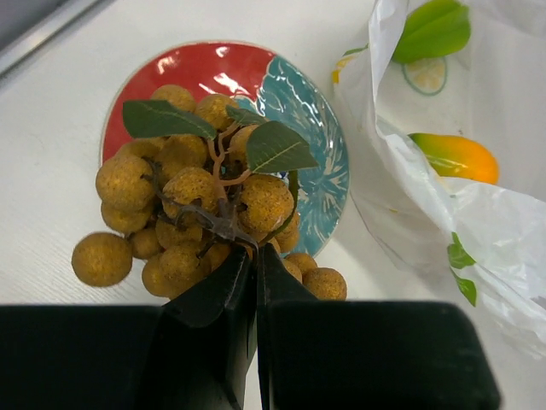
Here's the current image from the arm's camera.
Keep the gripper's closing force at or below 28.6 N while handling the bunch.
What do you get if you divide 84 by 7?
84 divided by 7 is 12.
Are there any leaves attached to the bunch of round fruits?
Yes, the bunch has green leaves on it.
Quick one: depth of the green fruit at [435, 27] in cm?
around 33.2 cm
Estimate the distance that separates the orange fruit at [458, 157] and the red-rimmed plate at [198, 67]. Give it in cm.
around 25.2 cm
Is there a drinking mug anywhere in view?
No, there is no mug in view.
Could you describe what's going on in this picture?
A dark gripper is reaching in from the bottom of the view toward a bunch of round, brownish-yellow fruits with green leaves. The bunch lies over a red and teal plate on a white surface. To the right is a white plastic bag with more colorful produce-like items in and around it.
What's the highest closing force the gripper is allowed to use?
The highest allowed closing force is 28.6 N.
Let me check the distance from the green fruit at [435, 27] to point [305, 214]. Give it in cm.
around 23.2 cm
